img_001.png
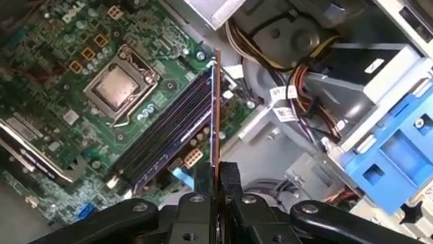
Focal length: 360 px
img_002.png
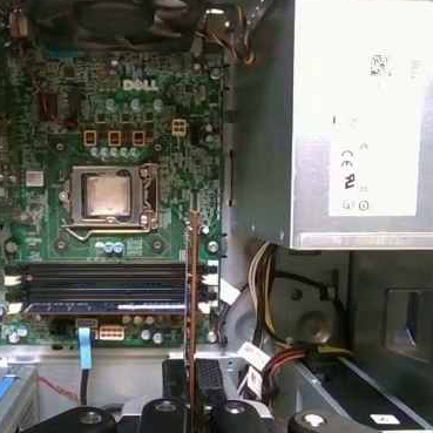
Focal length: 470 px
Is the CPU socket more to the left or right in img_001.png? Left
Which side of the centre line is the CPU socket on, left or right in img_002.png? Left
